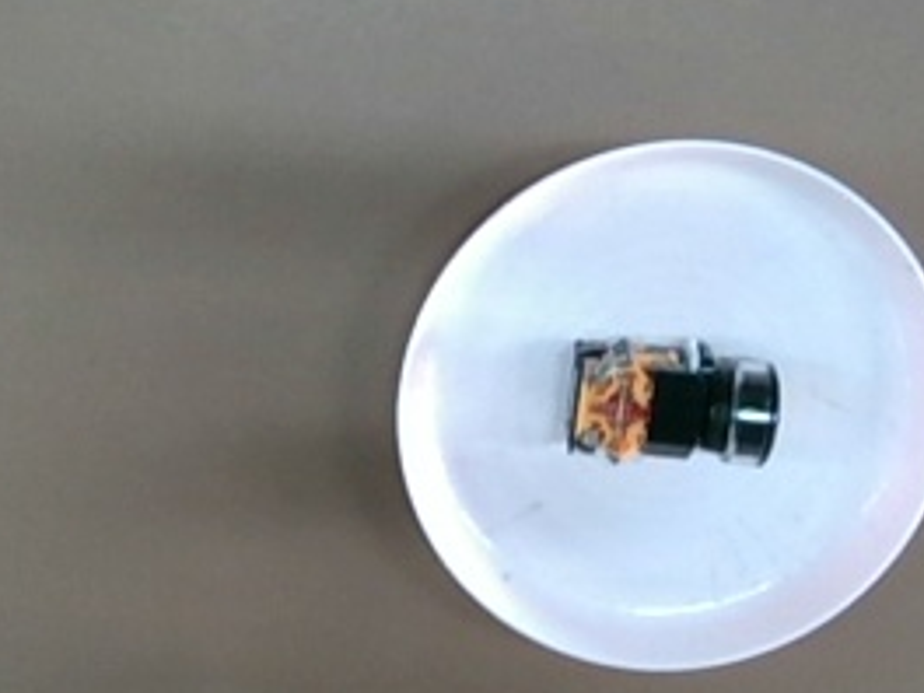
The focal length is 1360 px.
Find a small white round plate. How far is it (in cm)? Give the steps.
Pixel: (649, 561)
Edge pixels: (479, 601), (870, 210)
Apparent span = sqrt((870 - 479)^2 + (601 - 210)^2) = 553 px
Physical span: about 18.5 cm
Depth = focal length * physical span / apparent span = 1360 * 18.5 / 553 = 45.5 cm
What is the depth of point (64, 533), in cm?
48.4
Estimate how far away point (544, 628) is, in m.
0.48
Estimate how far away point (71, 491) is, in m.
0.48
